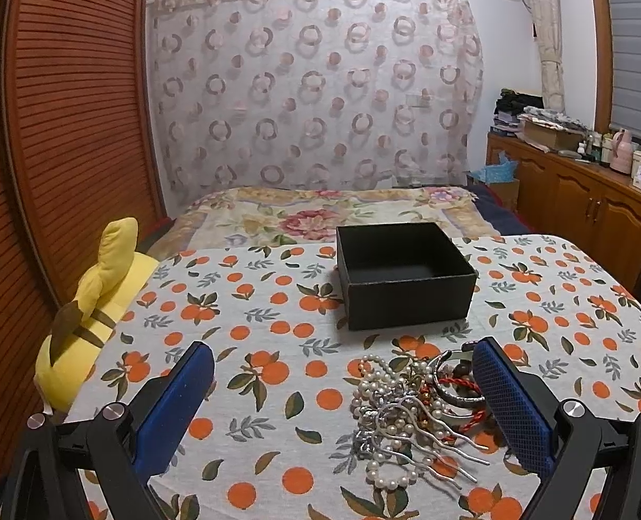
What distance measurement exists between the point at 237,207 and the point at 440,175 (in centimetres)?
155.1

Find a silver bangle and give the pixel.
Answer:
[459, 398]

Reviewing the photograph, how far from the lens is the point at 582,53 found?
121.3 centimetres

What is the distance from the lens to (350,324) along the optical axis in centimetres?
30.5

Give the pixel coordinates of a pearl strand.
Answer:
(385,471)

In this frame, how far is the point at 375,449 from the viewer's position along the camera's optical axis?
19.6cm

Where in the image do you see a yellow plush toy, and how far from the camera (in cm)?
(94,309), 47.8 cm

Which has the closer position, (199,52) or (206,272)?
(206,272)

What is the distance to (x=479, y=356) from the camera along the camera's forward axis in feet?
0.334

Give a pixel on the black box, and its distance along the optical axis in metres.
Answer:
[407,283], 0.283 metres

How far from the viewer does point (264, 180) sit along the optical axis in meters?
2.188

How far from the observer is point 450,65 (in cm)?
178.5

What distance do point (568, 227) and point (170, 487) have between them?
1.860 meters

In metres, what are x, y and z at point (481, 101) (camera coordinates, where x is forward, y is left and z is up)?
(1.937, -1.165, 1.168)

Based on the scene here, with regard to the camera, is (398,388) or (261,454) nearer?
(261,454)

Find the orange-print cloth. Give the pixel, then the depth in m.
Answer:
(265, 314), 0.339 m

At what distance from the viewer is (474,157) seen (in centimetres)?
214.3

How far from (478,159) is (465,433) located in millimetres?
2406

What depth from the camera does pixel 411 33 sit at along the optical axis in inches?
66.77

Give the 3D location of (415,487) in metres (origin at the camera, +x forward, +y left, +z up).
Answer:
(0.168, -0.060, -0.153)

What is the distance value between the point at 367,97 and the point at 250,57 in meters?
0.839

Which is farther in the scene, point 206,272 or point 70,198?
point 70,198
